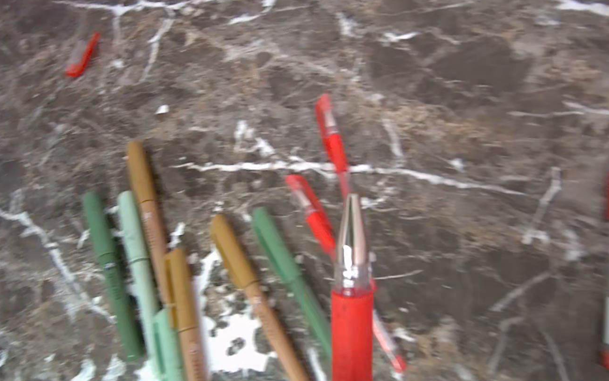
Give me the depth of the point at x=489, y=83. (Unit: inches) roughly 9.0 in
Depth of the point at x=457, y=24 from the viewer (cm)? roughly 25.4 cm
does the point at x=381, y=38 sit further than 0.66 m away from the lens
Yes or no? no
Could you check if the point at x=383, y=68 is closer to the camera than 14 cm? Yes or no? no
